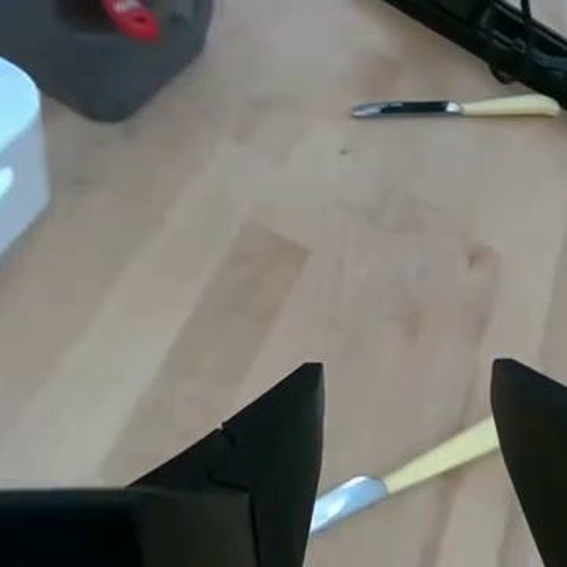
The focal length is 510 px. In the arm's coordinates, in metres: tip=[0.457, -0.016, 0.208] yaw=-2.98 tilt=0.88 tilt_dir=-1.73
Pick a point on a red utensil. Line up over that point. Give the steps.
Red utensil: at (134, 24)
Spot straight below the gripper: (244, 479)
Error right in the picture ≈ -0.092 m
Error up in the picture ≈ 0.199 m
Picture right, in the arm's axes = (cos(yaw), sin(yaw)) = (cos(-2.98), sin(-2.98)) = (-0.987, -0.161)
Picture up, in the arm's axes = (-sin(yaw), cos(yaw)) = (0.161, -0.987)
Move = error right × picture right + error up × picture up = -0.092 × (-0.987, -0.161) + 0.199 × (0.161, -0.987) = (0.123, -0.182) m
Target = tip + move = (0.457, -0.016) + (0.123, -0.182) = (0.580, -0.198) m
Distance to move = √(0.123² + (-0.182)²) = 0.220 m
Lined up before the move (within 0.02 m)? 0.220 ≥ 0.02, so no
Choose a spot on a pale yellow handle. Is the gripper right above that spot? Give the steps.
Pale yellow handle: at (529, 104)
Spot straight below the gripper: (244, 479)
Error right in the picture ≈ 0.222 m
Error up in the picture ≈ 0.329 m
Picture right, in the arm's axes = (cos(yaw), sin(yaw)) = (cos(-2.98), sin(-2.98)) = (-0.987, -0.161)
Picture up, in the arm's axes = (-sin(yaw), cos(yaw)) = (0.161, -0.987)
Move = error right × picture right + error up × picture up = 0.222 × (-0.987, -0.161) + 0.329 × (0.161, -0.987) = (-0.166, -0.360) m
Target = tip + move = (0.457, -0.016) + (-0.166, -0.360) = (0.291, -0.376) m
Distance to move = √((-0.166)² + (-0.360)²) = 0.396 m
Lined up (within 0.02 m)? 0.396 ≥ 0.02, so no
